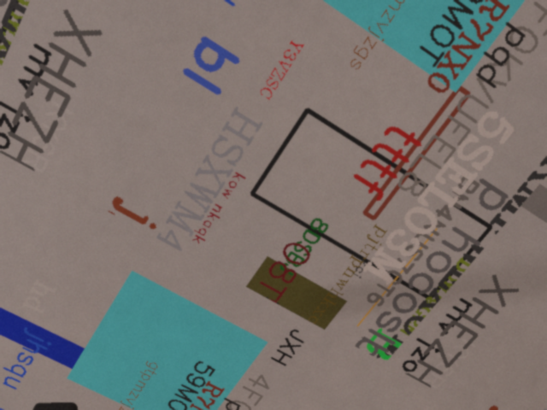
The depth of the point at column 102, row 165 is 13 cm.
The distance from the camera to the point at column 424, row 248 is 14 cm.
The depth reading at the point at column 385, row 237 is 14 cm.
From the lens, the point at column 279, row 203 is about 13 cm away.
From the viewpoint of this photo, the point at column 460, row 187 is 13 cm away.
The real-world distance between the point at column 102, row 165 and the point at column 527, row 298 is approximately 12 cm.
